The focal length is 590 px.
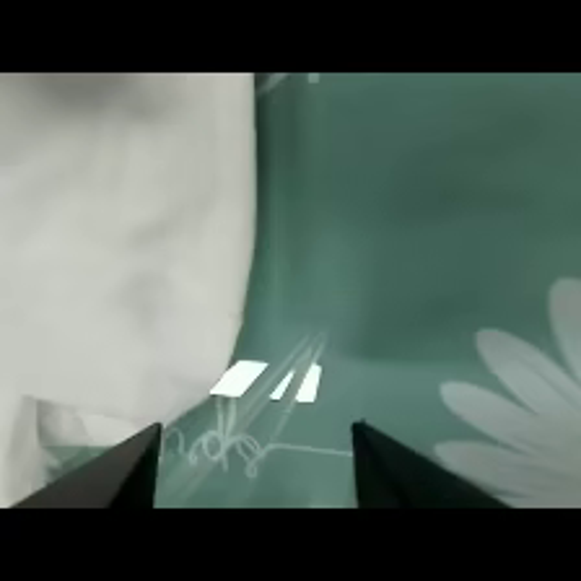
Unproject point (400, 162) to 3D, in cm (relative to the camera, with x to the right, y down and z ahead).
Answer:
(3.8, -4.1, 15.1)

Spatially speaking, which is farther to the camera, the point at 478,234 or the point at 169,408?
the point at 169,408

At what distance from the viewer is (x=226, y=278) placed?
201 millimetres

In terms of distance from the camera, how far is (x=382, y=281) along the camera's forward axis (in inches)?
6.78

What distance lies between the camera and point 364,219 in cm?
16.5

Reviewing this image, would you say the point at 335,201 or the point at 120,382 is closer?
the point at 335,201

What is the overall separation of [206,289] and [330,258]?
2.00 inches

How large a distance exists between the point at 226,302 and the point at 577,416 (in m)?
0.11

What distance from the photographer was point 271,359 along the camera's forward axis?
210mm

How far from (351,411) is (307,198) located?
0.08 meters

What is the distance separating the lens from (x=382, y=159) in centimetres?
15.4

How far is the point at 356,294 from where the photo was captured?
179mm

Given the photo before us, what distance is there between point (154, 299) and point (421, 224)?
10.5 centimetres

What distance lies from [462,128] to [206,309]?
0.349 ft

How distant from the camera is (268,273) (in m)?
0.19

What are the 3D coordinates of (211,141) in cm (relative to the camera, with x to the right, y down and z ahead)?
(-1.2, -5.4, 17.6)

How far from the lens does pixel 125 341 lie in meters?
0.24

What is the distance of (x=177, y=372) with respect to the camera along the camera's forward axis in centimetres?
23.8

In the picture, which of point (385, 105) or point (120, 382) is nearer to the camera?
point (385, 105)

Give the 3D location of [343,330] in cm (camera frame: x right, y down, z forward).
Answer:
(2.9, 0.3, 18.8)
